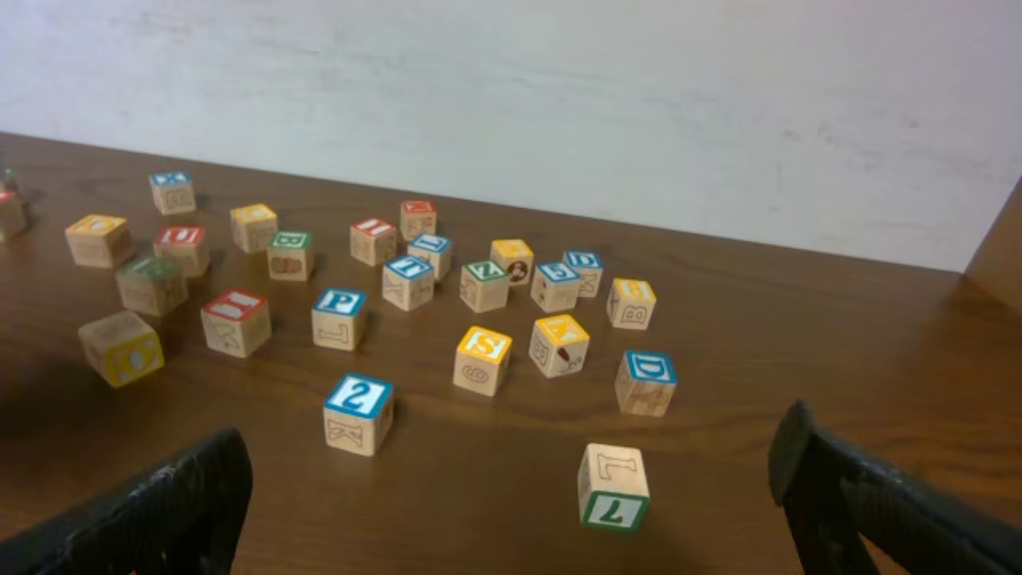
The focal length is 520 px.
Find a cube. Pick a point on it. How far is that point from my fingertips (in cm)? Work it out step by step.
Where the fingertips would meet: at (504, 475), depth ≈ 9.5 cm
Cube: at (118, 337), depth ≈ 29.9 cm
Forward = object depth − fingertip depth = 29.9 − 9.5 = 20.4 cm
Right of the fingertips ≈ -22.5 cm
Down from the fingertips ≈ -0.4 cm
Straight-line distance = √(forward² + right² + down²) = √(20.4² + (-22.5)² + (-0.4)²) = 30.4 cm
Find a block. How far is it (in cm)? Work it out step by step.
Position in the image: (360, 400)
Edges: (348, 451), (368, 377)
Size in the image = √((368 − 348)² + (451 − 377)²) = 77 px
Actual size ≈ 4.2 cm
Depth = focal length × actual size / size in the image = 520 × 4.2 / 77 = 28.4 cm
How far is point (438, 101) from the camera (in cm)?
56.6
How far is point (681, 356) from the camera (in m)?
0.414
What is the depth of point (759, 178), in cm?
59.5
